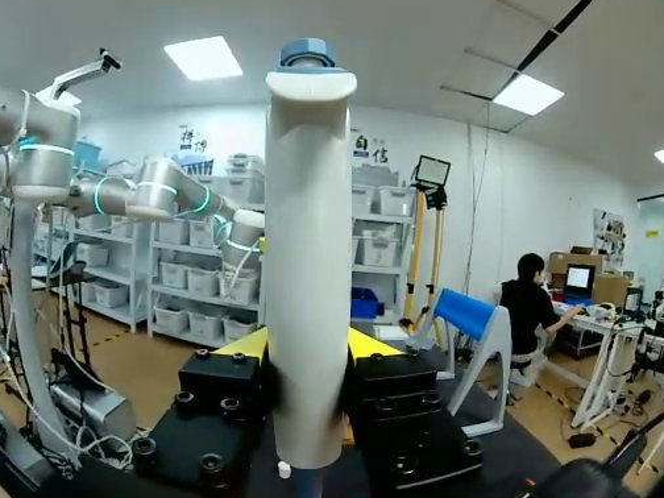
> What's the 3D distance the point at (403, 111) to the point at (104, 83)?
That's roughly 3.46 metres.
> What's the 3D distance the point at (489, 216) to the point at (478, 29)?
That's roughly 2.03 metres.
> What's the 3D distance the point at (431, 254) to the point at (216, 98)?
That's roughly 2.91 metres.
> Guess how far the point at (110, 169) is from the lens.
2.37 metres.
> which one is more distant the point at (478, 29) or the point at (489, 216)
The point at (489, 216), I'd say.
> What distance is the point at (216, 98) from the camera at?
2.62 metres.
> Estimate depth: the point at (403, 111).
Approximately 2.74 metres.
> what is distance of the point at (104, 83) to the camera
1.89 metres.
